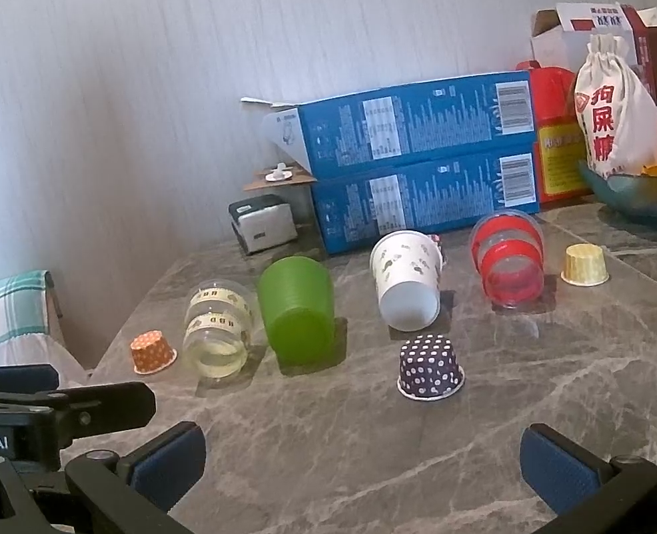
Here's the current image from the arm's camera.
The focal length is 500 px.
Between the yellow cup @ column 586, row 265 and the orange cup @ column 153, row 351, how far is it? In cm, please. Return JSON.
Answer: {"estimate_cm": 41.4}
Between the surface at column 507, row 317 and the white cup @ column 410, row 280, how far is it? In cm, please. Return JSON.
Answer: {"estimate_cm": 9.0}
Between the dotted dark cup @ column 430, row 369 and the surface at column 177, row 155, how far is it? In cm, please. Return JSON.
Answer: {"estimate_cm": 67.0}
